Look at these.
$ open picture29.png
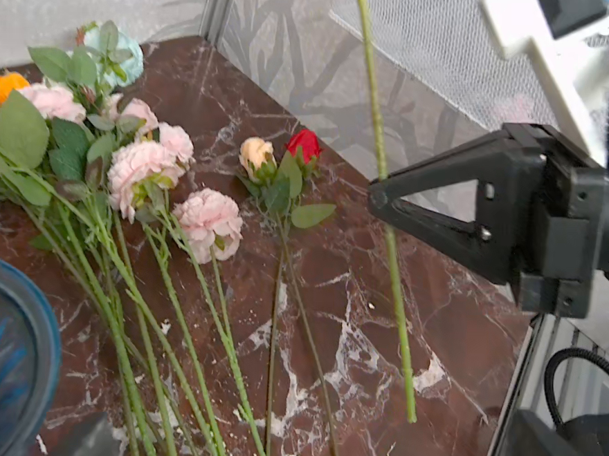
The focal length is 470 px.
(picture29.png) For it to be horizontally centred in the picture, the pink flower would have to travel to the right.
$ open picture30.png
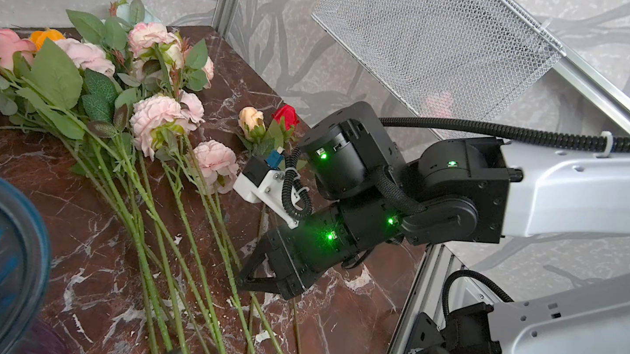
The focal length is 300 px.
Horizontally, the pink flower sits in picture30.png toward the left.
